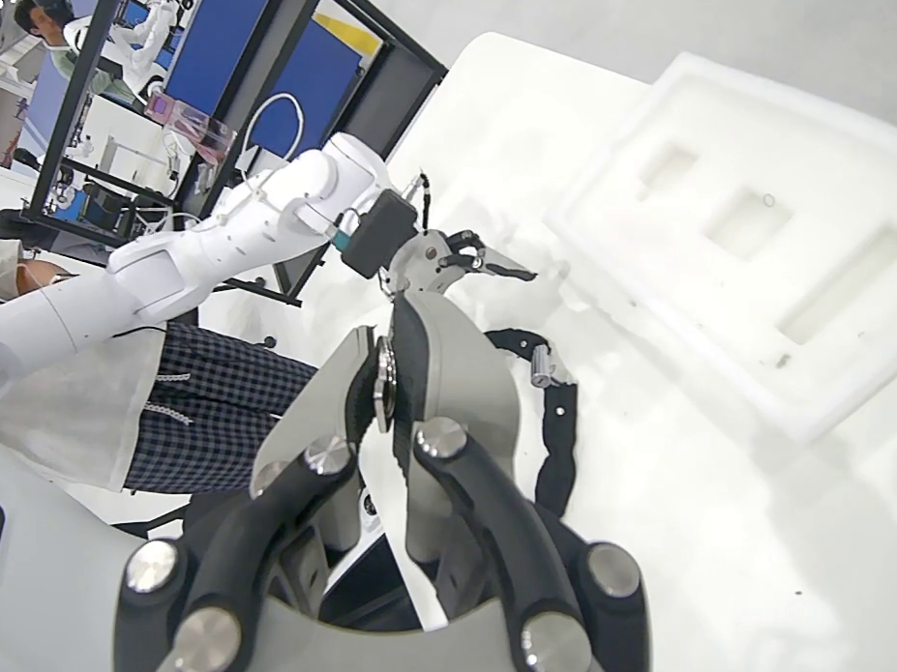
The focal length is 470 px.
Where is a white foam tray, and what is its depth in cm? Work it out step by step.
Pixel: (810, 244)
Endpoints: (703, 357), (867, 117)
Size in pixels = sqrt((867 - 703)^2 + (357 - 117)^2) = 291 px
Actual size ≈ 20.7 cm
Distance = focal length * actual size / size in pixels = 470 * 20.7 / 291 = 33.4 cm
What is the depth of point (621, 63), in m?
1.26
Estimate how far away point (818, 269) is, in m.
0.32
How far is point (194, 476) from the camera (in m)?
0.93
